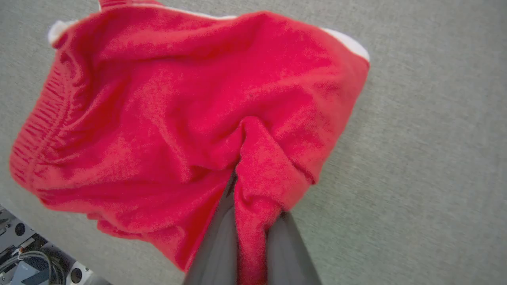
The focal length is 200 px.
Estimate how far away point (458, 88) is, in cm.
12.7
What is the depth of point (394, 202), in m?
0.118
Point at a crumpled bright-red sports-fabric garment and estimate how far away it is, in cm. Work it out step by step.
Location: (158, 99)
Opposite edges: (159, 249), (210, 15)
Size in the image = √((210 - 159)² + (249 - 15)²) = 239 px
Real size ≈ 14.5 cm
Depth = focal length · real size / size in the image = 200 · 14.5 / 239 = 12.1 cm
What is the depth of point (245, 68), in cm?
11.7
